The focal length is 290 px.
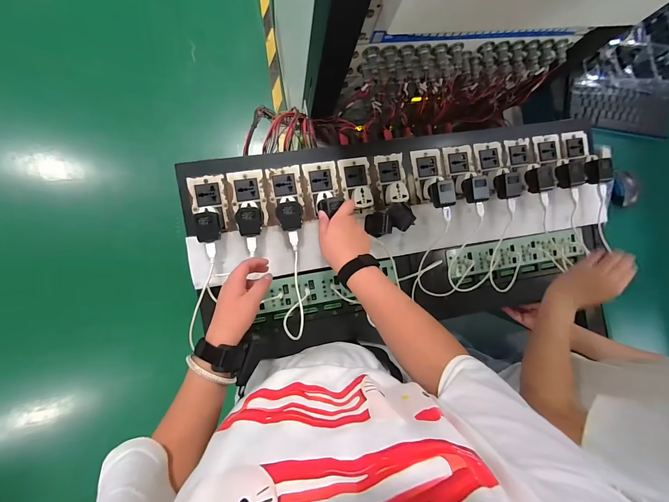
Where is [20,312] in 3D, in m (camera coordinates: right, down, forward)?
(-1.580, 0.308, 1.483)

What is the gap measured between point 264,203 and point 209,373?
1.015 ft

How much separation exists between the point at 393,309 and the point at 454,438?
0.192m

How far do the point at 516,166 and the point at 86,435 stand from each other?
2531 mm

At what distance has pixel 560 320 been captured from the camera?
1.545ft

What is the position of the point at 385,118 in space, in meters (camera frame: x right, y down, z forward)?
(0.114, -0.298, 0.663)

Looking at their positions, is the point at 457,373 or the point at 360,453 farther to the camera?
the point at 457,373

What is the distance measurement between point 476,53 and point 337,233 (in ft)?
1.558

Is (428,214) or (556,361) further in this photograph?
(428,214)

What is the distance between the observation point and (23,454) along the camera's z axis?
1.546 m

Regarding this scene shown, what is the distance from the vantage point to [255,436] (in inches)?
9.91

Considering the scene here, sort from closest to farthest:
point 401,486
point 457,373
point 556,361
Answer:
point 401,486
point 457,373
point 556,361

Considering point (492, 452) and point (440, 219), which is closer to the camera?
point (492, 452)

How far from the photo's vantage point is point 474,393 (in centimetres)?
30.3

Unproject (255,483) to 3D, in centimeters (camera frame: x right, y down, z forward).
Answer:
(-5.6, 16.5, 20.9)

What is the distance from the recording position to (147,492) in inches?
10.68

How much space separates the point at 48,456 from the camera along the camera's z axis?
1.641m

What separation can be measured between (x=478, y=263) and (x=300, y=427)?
519mm

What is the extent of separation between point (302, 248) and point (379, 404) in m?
0.341

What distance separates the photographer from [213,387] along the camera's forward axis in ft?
1.252

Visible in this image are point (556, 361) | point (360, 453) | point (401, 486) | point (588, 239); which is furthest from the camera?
point (588, 239)

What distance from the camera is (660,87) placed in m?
0.733

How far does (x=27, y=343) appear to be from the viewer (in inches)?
59.73
